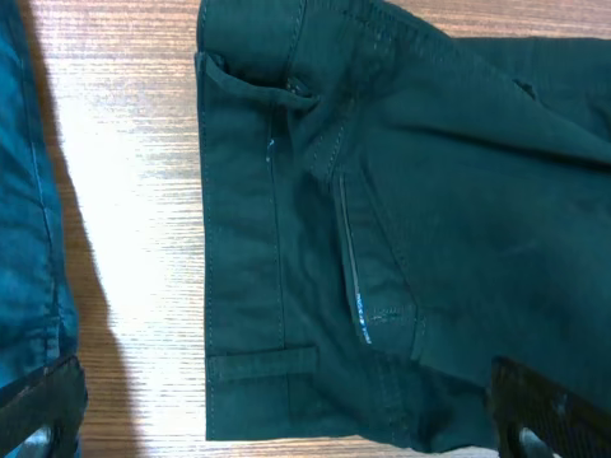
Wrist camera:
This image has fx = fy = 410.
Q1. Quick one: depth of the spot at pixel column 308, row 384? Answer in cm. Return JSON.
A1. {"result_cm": 21.9}

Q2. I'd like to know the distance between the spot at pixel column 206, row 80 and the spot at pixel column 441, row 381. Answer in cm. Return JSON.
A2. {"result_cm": 20.7}

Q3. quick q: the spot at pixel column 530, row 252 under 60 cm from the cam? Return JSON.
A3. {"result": true}

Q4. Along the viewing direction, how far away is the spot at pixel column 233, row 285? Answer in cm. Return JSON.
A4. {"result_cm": 21.7}

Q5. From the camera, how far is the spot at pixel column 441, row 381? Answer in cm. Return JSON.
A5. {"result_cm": 22.6}

